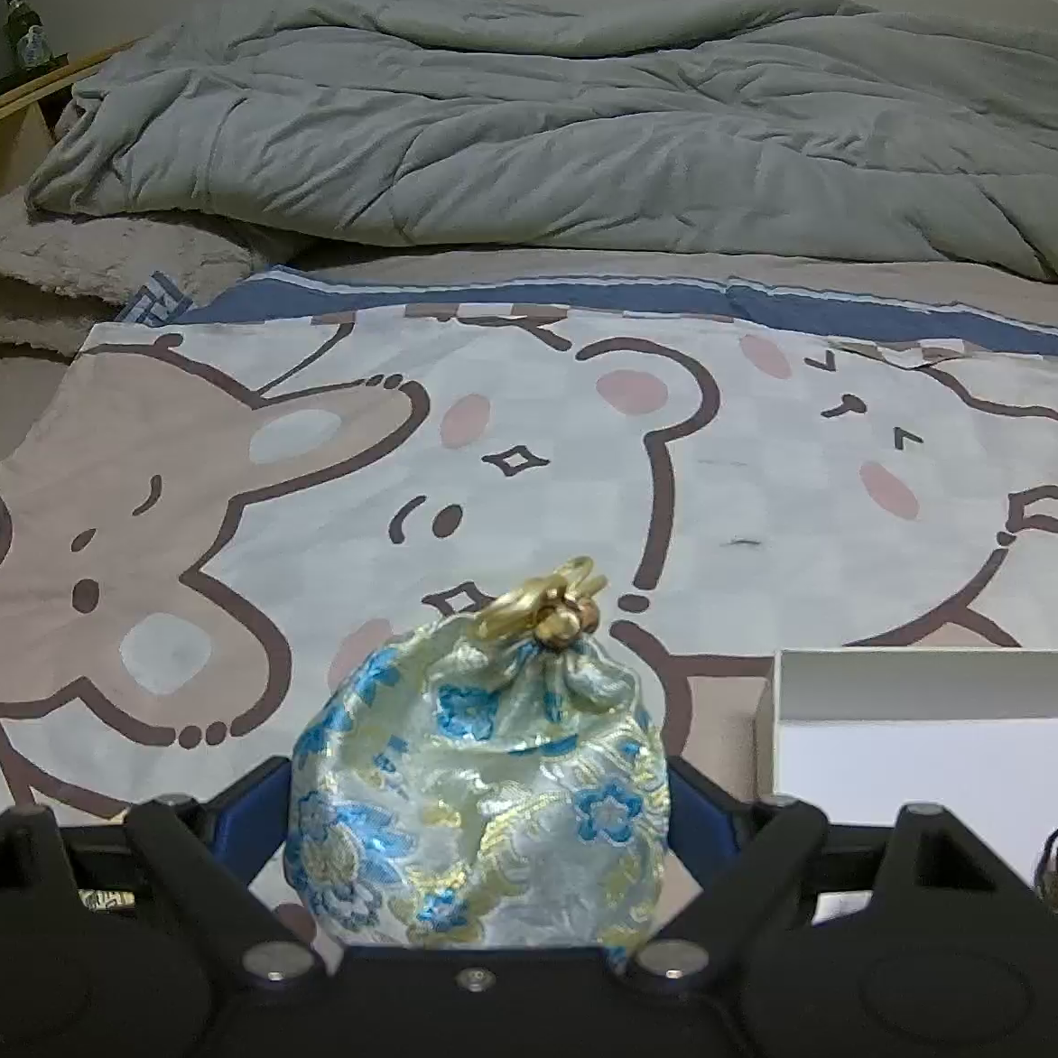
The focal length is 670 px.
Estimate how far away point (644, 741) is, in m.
0.12
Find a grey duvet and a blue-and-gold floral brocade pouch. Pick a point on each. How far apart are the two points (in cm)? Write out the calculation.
Grey duvet: pixel (830, 127), depth: about 49.1 cm
Blue-and-gold floral brocade pouch: pixel (478, 784), depth: about 11.6 cm
Difference across the image: about 63.0 cm
Depth difference = 49.1 - 11.6 = 37.5 cm
Straight-line distance = sqrt(difference across the image^2 + depth difference^2) = sqrt(63.0^2 + 37.5^2) = 73.3 cm
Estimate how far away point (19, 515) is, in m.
0.41
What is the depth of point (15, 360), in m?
0.60
